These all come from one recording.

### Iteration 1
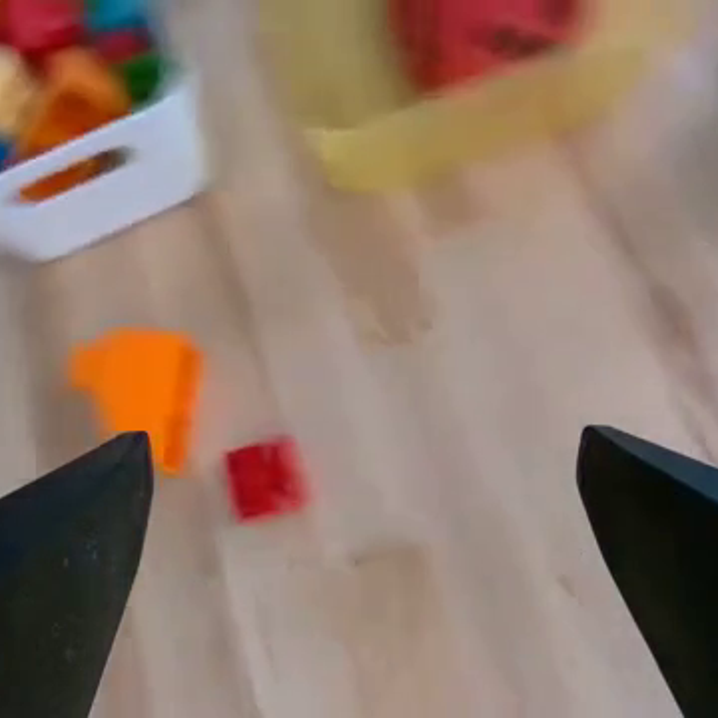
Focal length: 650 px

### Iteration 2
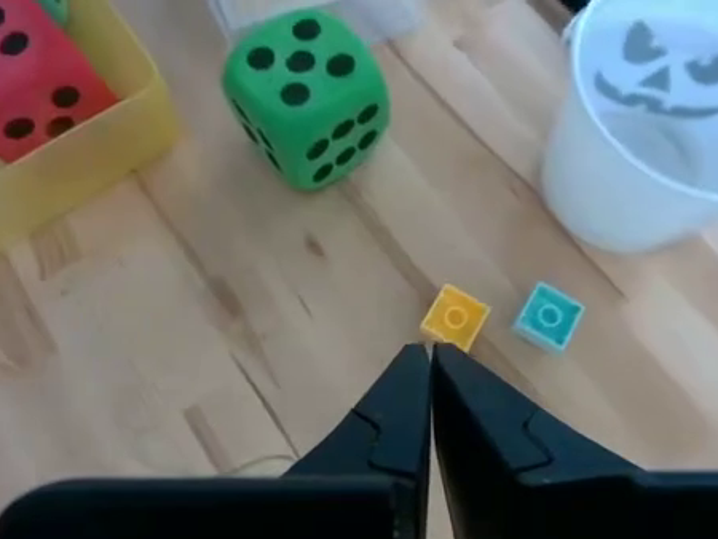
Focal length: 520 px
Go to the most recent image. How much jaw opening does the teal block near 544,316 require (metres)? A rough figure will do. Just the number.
0.03

